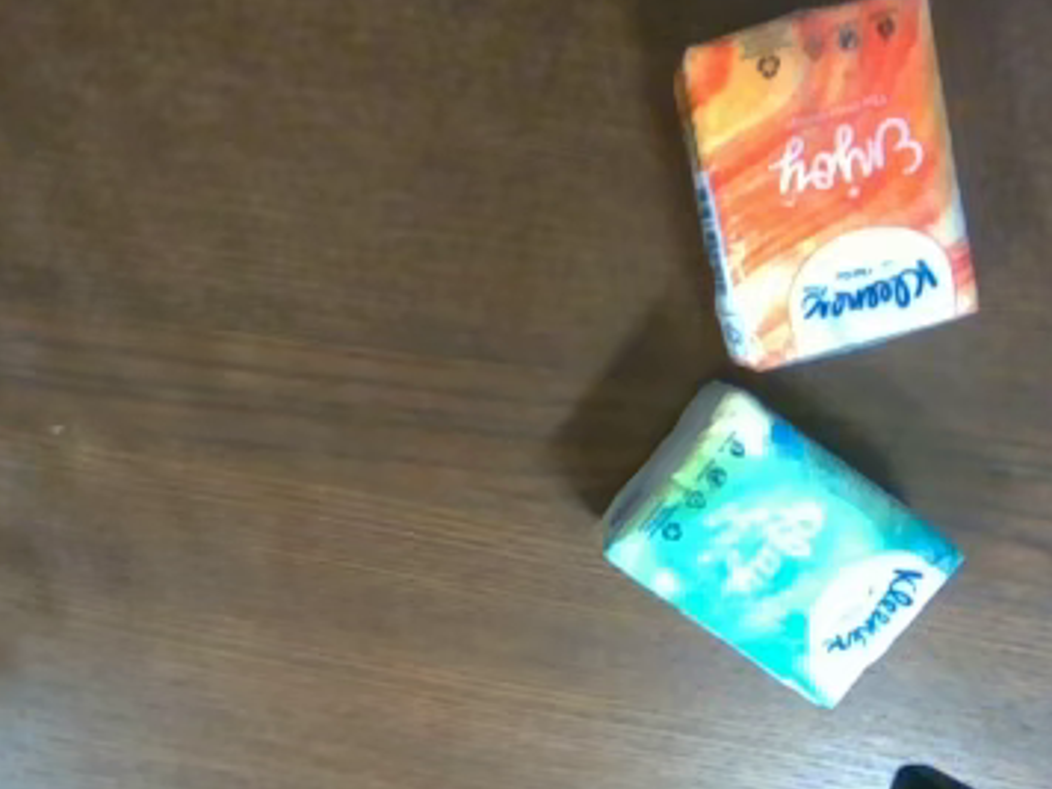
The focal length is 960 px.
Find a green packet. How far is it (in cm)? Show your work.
Position in the image: (752, 530)
Edge pixels: (652, 459), (897, 634)
Apparent span = √((897 − 652)² + (634 − 459)²) = 301 px
Real span ≈ 7.5 cm
Distance from the camera = focal length × real span / apparent span = 960 × 7.5 / 301 = 23.9 cm
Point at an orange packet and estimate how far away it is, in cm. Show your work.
Position in the image: (811, 98)
Edge pixels: (797, 14), (857, 342)
Apparent span = √((857 − 797)² + (342 − 14)²) = 333 px
Real span ≈ 7.4 cm
Distance from the camera = focal length × real span / apparent span = 960 × 7.4 / 333 = 21.3 cm
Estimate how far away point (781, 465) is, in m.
0.23
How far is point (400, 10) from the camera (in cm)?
23.9
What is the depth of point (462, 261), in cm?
25.3
